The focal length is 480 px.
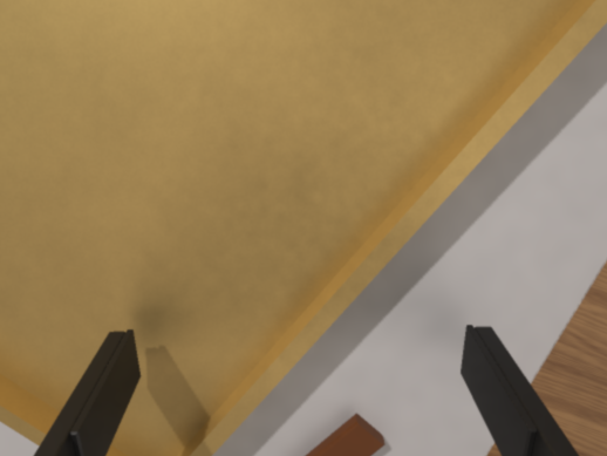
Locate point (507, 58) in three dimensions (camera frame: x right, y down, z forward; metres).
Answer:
(0.054, -0.045, 0.128)

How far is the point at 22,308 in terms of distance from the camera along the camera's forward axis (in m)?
0.154

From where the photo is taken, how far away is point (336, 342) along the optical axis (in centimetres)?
15.9

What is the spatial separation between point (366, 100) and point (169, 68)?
2.19 inches

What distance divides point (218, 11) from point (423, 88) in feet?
0.195

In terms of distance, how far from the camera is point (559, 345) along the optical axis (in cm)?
106.4

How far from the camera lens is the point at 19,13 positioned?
126 mm

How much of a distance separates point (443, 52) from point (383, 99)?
0.064ft

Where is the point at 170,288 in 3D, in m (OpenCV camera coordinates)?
(-0.043, 0.019, 0.151)

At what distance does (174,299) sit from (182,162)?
0.147 ft

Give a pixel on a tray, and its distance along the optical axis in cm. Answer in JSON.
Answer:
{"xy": [202, 148], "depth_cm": 13.7}

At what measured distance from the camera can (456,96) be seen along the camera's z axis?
132 mm

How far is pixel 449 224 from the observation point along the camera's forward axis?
146mm

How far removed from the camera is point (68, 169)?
0.139m

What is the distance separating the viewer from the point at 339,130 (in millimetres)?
135
